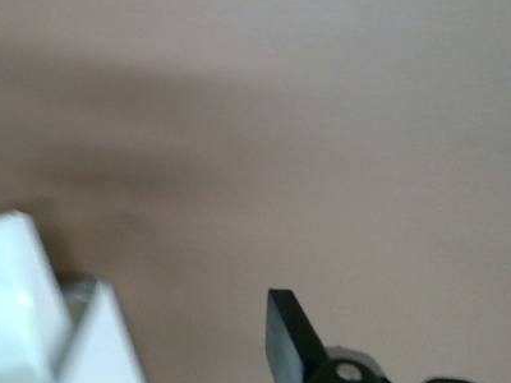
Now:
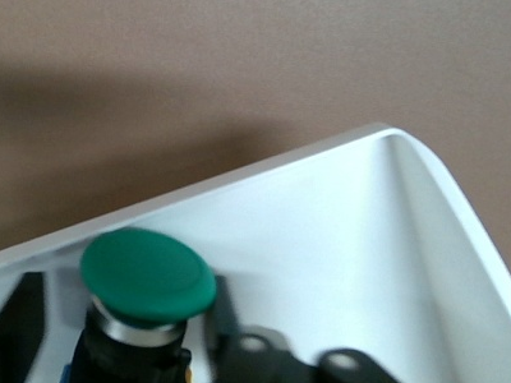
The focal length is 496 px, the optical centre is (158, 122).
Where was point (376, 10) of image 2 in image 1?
[83, 144]
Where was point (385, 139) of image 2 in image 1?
[16, 221]
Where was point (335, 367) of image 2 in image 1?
on the gripper
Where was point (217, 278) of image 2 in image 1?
on the gripper
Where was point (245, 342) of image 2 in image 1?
on the gripper
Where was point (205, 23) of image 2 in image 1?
out of view
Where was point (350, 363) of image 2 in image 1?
on the gripper
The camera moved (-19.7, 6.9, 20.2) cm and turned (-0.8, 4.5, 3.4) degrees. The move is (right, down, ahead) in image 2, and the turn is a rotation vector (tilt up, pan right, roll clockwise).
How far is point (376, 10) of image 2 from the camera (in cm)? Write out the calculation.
In image 1: (83, 144)
Lens distortion: small
Corrected for the turn = (83, 144) rotated by (0.8, -4.5, -3.4) degrees = (44, 143)
Parallax in x = 44 - 376 = -332 px
Pixels from centre = 44 - 158 = -114 px
Depth = (focal length × move right - pixels from centre × move ahead) / parallax = (496 × (-19.7) - (-114) × 20.2) / (-332) = (-9771.2 - (-2302.8)) / (-332) = -7468.4 / (-332) = 22.5 cm
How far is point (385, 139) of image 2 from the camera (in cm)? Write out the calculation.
In image 1: (16, 221)
Lens distortion: small
Corrected for the turn = (16, 221) rotated by (0.8, -4.5, -3.4) degrees = (-21, 226)
Parallax in x = -21 - 385 = -406 px
Pixels from centre = -21 - 158 = -179 px
Depth = (focal length × move right - pixels from centre × move ahead) / parallax = (496 × (-19.7) - (-179) × 20.2) / (-406) = (-9771.2 - (-3615.8)) / (-406) = -6155.4 / (-406) = 15.2 cm
